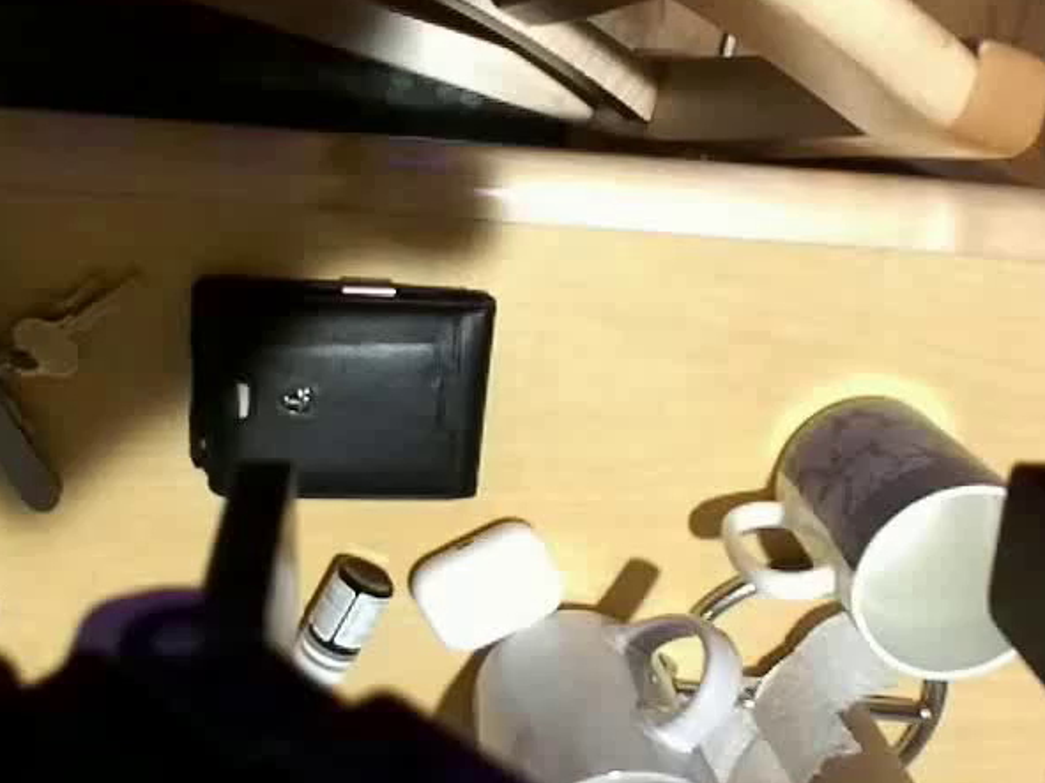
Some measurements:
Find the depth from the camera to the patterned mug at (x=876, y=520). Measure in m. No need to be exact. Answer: Close to 0.47 m.
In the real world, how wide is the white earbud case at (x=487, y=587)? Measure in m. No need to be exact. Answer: Best guess: 0.06 m.
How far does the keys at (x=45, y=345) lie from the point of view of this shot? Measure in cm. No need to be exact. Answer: Estimated at 51 cm.
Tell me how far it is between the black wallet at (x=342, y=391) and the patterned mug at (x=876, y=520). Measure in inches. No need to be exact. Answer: Close to 8 in.
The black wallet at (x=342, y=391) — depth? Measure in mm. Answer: 505 mm from the camera.
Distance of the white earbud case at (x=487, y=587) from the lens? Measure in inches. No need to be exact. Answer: Estimated at 21 in.
